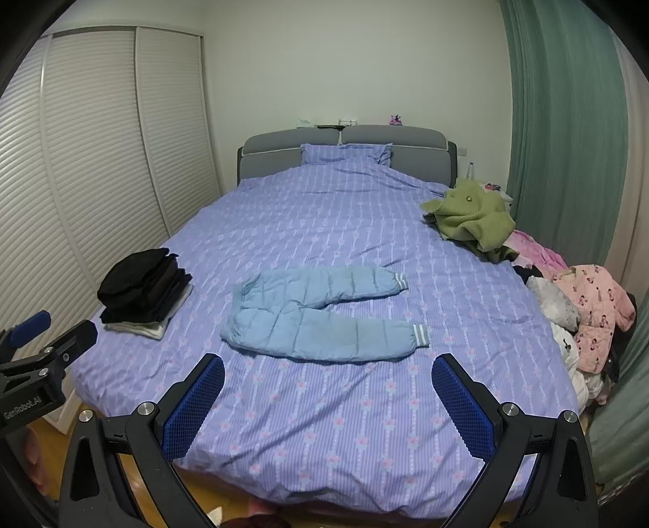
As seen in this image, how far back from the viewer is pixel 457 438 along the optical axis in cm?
35.3

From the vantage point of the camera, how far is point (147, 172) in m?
1.504

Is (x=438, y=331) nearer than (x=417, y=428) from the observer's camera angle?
No

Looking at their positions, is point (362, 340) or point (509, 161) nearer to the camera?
point (362, 340)

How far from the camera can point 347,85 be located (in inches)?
70.52

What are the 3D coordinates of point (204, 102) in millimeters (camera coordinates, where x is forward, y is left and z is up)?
(1983, 1232, 1681)

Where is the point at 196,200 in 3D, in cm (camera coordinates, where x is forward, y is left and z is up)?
(215.4, 123.2, 62.5)

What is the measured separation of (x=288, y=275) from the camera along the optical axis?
2.534ft

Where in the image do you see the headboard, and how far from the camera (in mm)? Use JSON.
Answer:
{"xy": [365, 135], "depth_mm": 1820}

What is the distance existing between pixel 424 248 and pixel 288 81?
6.580ft

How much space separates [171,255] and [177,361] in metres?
0.365

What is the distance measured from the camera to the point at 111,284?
59.2cm

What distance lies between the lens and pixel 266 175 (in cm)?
199.3

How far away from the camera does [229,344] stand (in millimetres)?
610

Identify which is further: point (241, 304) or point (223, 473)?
point (241, 304)

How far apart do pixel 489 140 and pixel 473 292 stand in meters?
1.862

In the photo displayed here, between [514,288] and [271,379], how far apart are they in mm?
792

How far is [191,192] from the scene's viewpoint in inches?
81.40
